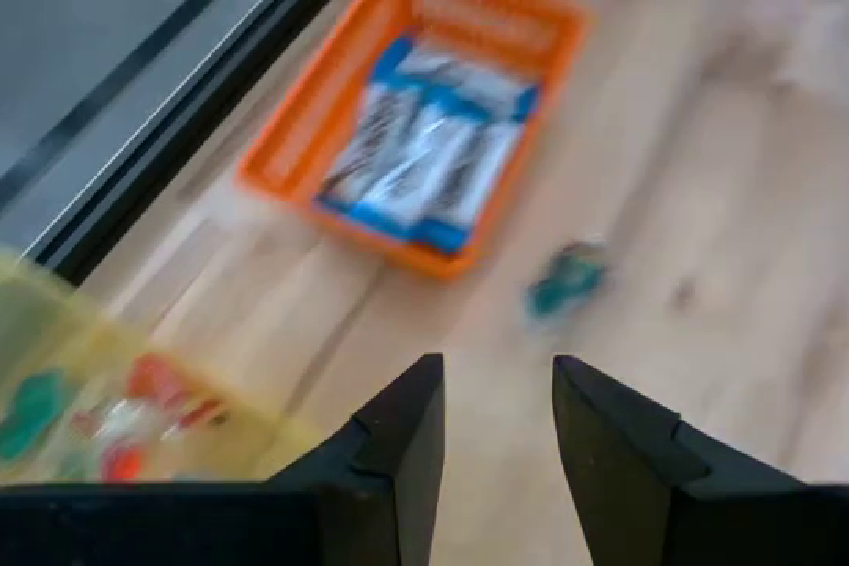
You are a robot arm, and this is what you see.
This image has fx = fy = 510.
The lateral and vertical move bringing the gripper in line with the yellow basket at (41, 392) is 0.21 meters left and 0.08 meters down.
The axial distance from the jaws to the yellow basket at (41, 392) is 0.12 meters.
